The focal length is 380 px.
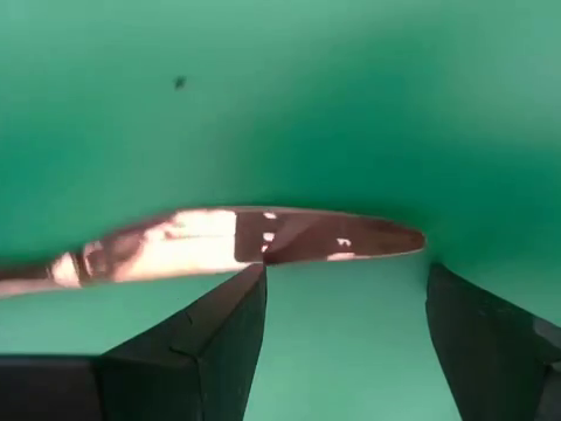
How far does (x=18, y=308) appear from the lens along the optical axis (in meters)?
0.146

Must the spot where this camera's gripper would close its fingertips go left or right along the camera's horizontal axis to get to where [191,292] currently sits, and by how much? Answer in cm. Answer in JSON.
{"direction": "left", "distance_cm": 4.8}

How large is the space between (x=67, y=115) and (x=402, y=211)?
96 millimetres

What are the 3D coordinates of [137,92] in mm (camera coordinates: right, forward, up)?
(-37, 103, 31)

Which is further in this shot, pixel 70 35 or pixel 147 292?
pixel 147 292

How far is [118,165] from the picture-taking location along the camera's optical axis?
4.41 inches

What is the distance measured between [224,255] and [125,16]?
67mm

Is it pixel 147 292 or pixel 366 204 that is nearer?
pixel 366 204

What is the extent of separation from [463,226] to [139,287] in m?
0.101

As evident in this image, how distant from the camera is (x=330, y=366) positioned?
0.389 ft

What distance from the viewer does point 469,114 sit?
0.273ft

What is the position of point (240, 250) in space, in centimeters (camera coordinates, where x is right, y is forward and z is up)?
(-1.1, 10.9, -1.2)

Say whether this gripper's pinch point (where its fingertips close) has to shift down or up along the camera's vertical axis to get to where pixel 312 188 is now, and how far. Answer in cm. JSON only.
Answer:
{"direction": "up", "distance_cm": 2.5}

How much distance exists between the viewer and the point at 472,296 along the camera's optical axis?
0.079 meters

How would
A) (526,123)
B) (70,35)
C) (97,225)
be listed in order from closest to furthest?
(526,123)
(70,35)
(97,225)

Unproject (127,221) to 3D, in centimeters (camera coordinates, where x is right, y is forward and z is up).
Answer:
(-4.6, 11.9, -0.3)

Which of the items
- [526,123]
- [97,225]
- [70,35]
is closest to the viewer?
[526,123]

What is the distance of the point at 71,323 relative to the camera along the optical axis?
0.142 m

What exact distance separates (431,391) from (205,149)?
9.9 centimetres

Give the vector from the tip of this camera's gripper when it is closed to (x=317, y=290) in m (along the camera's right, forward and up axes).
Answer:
(-0.009, 0.002, -0.004)

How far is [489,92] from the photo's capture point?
0.081 meters

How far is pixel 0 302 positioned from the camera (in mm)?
147

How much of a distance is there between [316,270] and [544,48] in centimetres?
7.6

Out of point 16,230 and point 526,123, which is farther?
point 16,230

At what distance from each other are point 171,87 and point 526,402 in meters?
0.102

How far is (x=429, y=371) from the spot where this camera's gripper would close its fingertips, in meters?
0.039

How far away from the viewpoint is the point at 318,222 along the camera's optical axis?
3.91 inches
